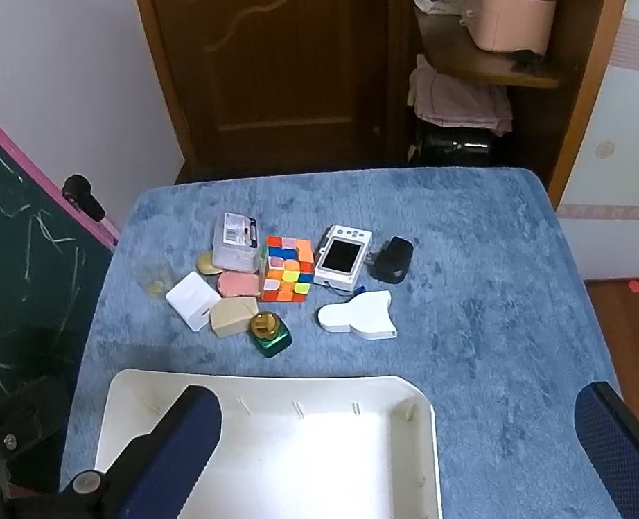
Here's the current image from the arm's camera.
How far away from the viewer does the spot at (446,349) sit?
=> 45.4 cm
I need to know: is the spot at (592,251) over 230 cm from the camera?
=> nope
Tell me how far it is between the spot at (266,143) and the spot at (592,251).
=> 126.0 cm
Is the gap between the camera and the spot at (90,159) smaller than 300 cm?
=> yep
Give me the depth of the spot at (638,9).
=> 53.4 cm
